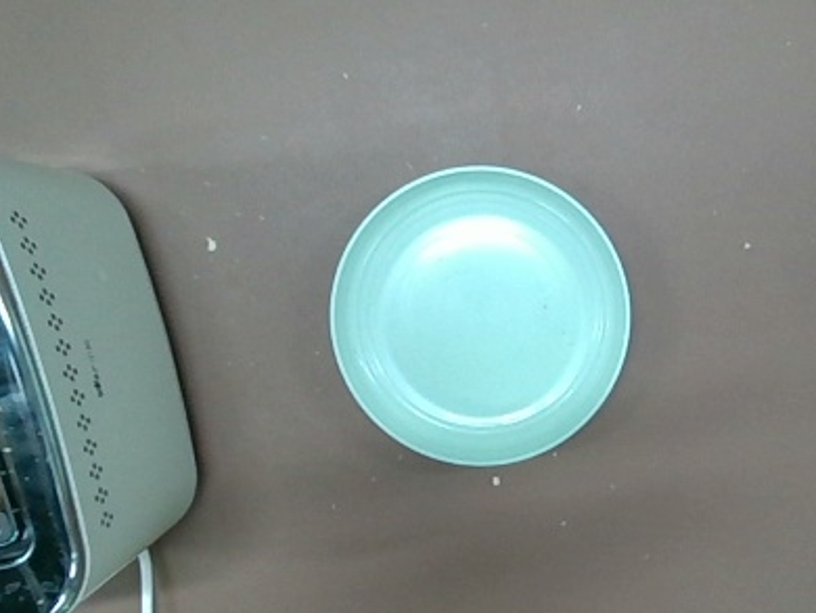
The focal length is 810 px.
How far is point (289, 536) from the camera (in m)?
0.580
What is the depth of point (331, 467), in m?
0.573
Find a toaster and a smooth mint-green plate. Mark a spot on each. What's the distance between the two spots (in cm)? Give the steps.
Toaster: pixel (21, 252), depth ~ 39.4 cm
Smooth mint-green plate: pixel (482, 289), depth ~ 55.3 cm
Gap in the image plane ~ 21.8 cm
Depth gap = 55.3 - 39.4 = 15.9 cm
Straight-line distance = sqrt(gap in the image plane**2 + depth gap**2) = sqrt(21.8**2 + 15.9**2) = 27.0 cm
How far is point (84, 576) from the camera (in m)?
0.403
